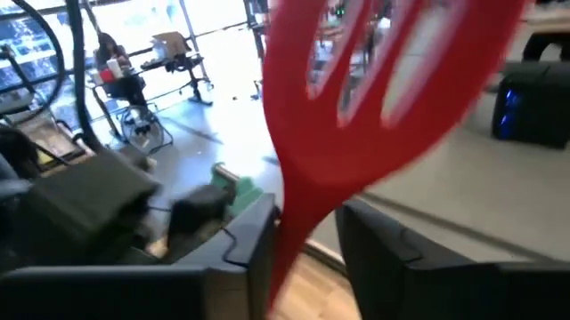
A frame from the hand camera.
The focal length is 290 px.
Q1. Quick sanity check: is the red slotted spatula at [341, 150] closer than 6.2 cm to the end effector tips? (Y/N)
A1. Y

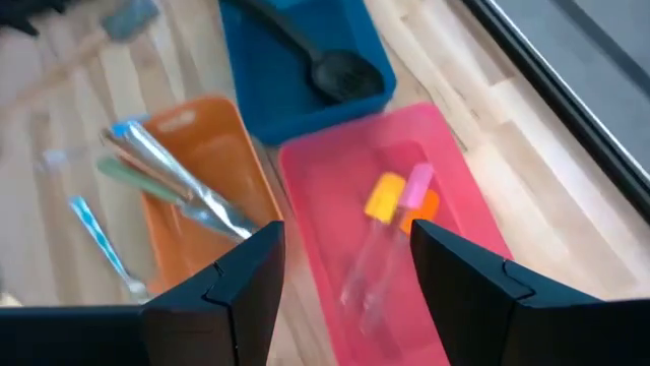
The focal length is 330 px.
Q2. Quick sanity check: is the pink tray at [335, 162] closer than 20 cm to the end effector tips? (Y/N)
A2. N

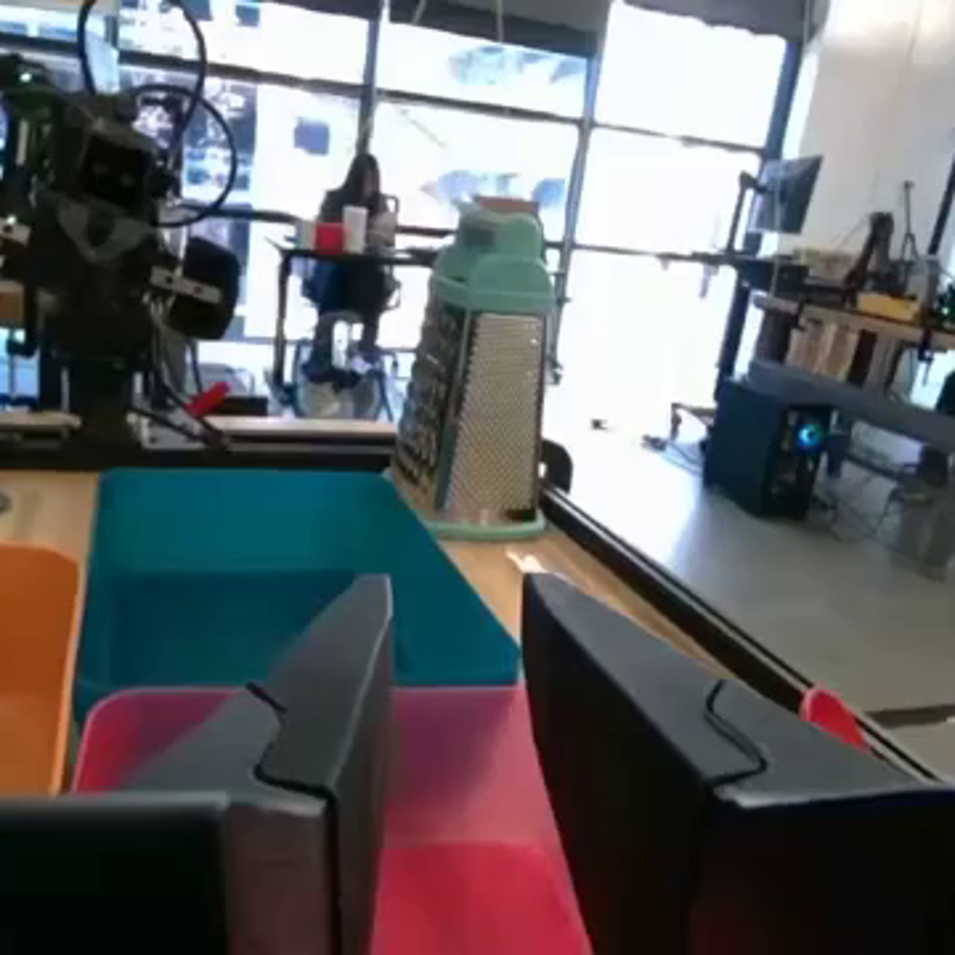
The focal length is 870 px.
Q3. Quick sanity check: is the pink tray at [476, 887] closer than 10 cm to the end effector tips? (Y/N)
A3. N

